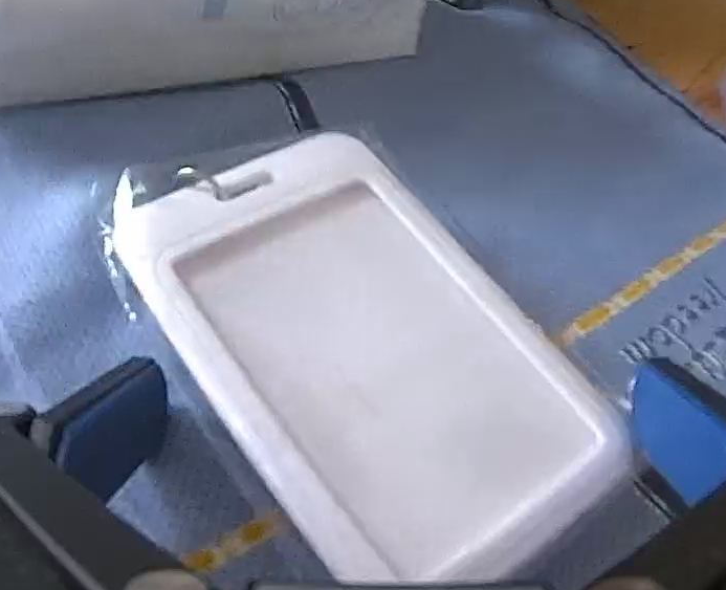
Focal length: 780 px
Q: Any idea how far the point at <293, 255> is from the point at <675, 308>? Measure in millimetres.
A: Around 109 millimetres, point to point.
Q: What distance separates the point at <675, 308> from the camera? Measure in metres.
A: The camera is 0.203 metres from the point at <675, 308>.
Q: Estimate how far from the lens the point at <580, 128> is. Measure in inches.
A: 9.9 inches.
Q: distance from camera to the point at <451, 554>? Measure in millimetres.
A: Around 131 millimetres.
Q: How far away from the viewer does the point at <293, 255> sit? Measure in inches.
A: I'd estimate 6.4 inches.
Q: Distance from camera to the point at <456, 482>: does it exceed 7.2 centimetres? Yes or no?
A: Yes.
